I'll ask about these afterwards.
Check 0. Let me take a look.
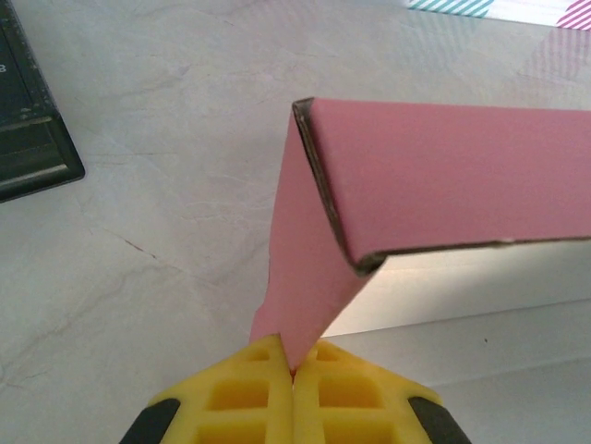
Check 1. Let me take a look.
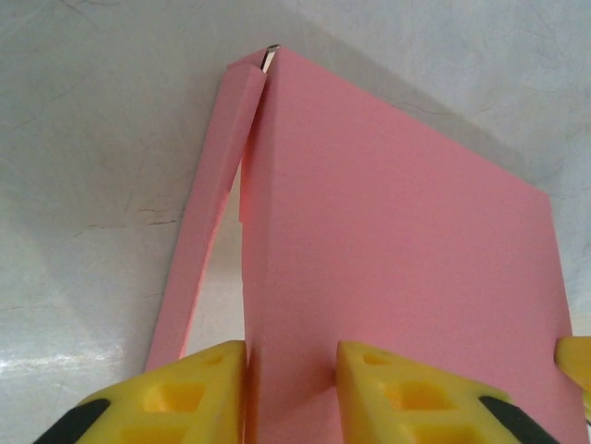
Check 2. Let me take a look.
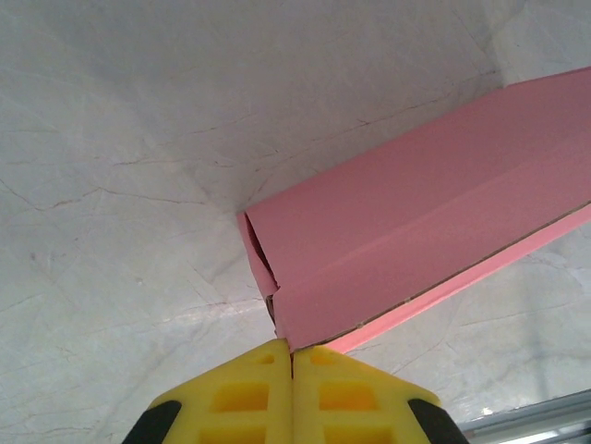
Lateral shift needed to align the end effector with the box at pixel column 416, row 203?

right by 5.1 centimetres

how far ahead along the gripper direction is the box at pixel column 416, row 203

6.9 centimetres

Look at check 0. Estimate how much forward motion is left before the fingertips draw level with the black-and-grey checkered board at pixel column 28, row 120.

8.3 centimetres

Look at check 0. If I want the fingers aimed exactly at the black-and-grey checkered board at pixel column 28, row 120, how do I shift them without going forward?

left by 10.8 centimetres / up by 4.5 centimetres

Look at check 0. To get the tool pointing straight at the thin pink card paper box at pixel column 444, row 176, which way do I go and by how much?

right by 2.5 centimetres / up by 5.3 centimetres

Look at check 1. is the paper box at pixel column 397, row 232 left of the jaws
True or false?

false

